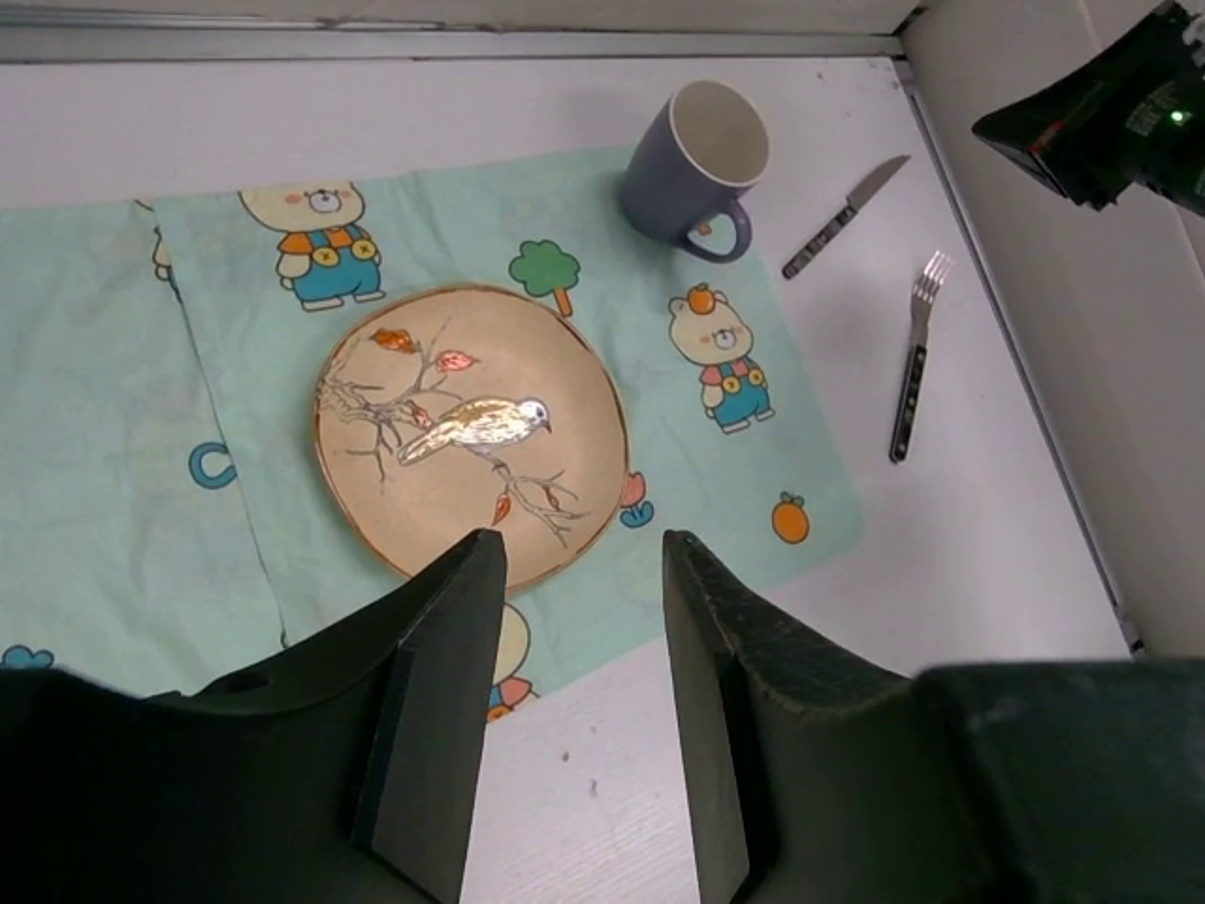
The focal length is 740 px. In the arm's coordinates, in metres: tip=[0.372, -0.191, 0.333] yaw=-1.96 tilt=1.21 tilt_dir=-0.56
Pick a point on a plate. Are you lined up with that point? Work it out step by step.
Plate: pixel (465, 409)
Where the gripper would land if lowered vertically: (378, 633)
Offset right in the image ~ 0.043 m
Offset up in the image ~ 0.141 m
Image right, in the arm's axes = (cos(yaw), sin(yaw)) = (cos(-1.96), sin(-1.96)) = (-0.379, -0.925)
Image up, in the arm's axes = (-sin(yaw), cos(yaw)) = (0.925, -0.379)
Move = offset right * image right + offset up * image up = 0.043 * (-0.379, -0.925) + 0.141 * (0.925, -0.379) = (0.114, -0.093) m
Goal = tip + move = (0.372, -0.191) + (0.114, -0.093) = (0.486, -0.284) m
Length of the move = sqrt(0.114**2 + (-0.093)**2) = 0.147 m
Lined up (within 0.02 m)? 0.147 >= 0.02, so no
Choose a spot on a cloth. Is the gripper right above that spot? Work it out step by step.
Cloth: pixel (722, 456)
Where the gripper would land if lowered vertically: (378, 633)
Offset right in the image ~ 0.240 m
Offset up in the image ~ 0.134 m
Image right, in the arm's axes = (cos(yaw), sin(yaw)) = (cos(-1.96), sin(-1.96)) = (-0.379, -0.925)
Image up, in the arm's axes = (-sin(yaw), cos(yaw)) = (0.925, -0.379)
Move = offset right * image right + offset up * image up = 0.240 * (-0.379, -0.925) + 0.134 * (0.925, -0.379) = (0.033, -0.273) m
Goal = tip + move = (0.372, -0.191) + (0.033, -0.273) = (0.405, -0.464) m
Length of the move = sqrt(0.033**2 + (-0.273)**2) = 0.275 m
Lined up (within 0.02 m)? 0.275 >= 0.02, so no
